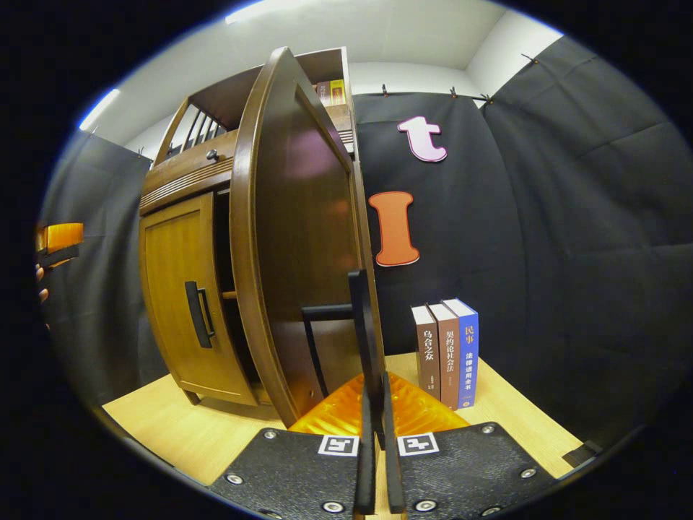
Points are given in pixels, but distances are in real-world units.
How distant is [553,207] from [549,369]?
723 millimetres

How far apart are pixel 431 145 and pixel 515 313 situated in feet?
2.96

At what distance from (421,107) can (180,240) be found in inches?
46.60

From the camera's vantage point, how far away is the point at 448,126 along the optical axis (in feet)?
2.76

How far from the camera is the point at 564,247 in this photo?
0.54m

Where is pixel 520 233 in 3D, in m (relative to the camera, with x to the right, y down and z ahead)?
(0.723, -0.132, 0.760)

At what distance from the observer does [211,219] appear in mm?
402

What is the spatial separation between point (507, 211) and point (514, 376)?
33.67 inches

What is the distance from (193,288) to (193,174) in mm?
280

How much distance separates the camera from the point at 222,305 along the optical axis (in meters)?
0.41

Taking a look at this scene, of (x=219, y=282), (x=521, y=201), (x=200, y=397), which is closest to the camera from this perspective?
(x=219, y=282)

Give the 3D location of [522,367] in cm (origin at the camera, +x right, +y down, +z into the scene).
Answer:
(76.3, 54.5, 69.1)

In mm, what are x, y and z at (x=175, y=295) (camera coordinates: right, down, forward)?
(-388, 84, 410)

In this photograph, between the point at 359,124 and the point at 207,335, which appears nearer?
the point at 207,335

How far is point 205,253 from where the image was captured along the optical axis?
1.324 ft

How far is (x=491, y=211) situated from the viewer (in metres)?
0.80

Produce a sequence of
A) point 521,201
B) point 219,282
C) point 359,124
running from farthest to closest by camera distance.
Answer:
point 359,124 > point 521,201 > point 219,282

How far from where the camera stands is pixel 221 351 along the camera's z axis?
40.5 cm

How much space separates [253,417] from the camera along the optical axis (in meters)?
0.43

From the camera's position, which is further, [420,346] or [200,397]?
[200,397]

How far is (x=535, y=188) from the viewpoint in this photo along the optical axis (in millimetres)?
639

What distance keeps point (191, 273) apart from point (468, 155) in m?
1.10

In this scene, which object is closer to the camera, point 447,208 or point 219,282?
point 219,282
